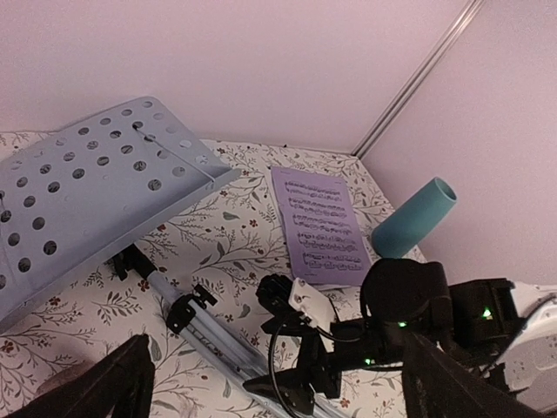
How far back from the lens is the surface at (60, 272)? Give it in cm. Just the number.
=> 28.9
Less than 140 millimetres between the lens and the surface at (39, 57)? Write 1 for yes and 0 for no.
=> 0
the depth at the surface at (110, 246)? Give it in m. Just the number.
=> 0.322
